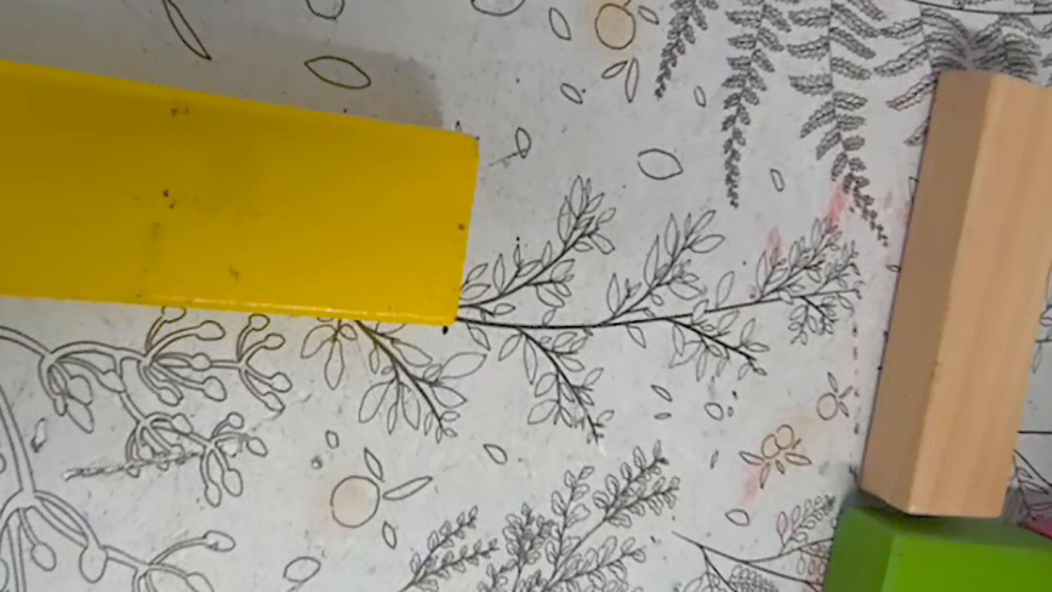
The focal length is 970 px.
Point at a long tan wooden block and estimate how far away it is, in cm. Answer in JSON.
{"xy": [998, 129], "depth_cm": 19.9}
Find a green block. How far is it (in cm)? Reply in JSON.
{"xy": [941, 588], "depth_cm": 20.5}
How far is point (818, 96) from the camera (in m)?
0.198
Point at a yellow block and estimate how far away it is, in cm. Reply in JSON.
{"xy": [6, 178], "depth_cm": 12.8}
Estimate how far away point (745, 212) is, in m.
0.194
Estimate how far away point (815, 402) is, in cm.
20.6
